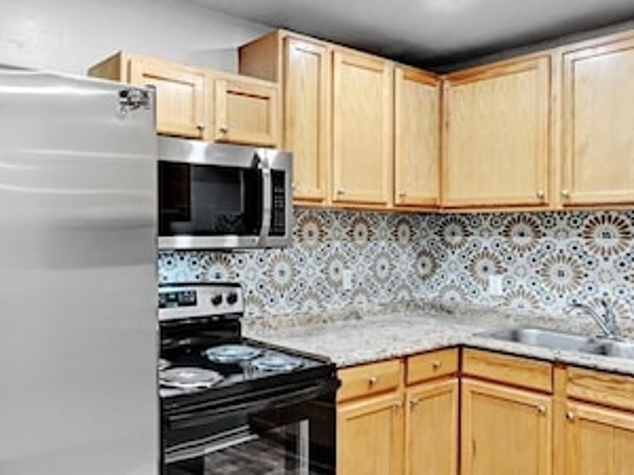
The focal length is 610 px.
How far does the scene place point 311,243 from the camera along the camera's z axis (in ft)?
10.7

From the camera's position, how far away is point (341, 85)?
116 inches

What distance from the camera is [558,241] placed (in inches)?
134

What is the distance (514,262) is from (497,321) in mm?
343

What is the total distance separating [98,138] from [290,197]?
3.62 ft

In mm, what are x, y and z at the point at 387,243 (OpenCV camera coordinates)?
(394, 42, 3683)

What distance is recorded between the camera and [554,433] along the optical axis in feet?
8.87

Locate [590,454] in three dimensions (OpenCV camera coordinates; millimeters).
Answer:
(1089, 886, 2614)

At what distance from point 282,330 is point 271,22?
1.52 meters

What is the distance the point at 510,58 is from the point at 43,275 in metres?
2.93

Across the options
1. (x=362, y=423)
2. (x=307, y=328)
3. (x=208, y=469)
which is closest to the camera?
(x=208, y=469)

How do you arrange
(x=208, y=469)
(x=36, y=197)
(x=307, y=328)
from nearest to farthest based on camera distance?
(x=36, y=197) < (x=208, y=469) < (x=307, y=328)

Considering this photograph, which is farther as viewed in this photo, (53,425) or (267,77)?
(267,77)

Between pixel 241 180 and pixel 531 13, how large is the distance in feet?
5.46

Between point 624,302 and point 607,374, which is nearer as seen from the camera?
point 607,374

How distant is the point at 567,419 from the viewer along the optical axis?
105 inches

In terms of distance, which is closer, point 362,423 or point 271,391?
point 271,391

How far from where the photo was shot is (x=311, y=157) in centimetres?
283

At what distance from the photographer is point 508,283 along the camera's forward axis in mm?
3598

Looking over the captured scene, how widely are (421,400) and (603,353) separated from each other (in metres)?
0.95

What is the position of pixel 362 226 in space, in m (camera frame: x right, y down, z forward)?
(0.24, -0.06, 3.54)

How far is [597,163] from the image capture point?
9.82 feet

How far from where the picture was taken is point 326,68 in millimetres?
2890
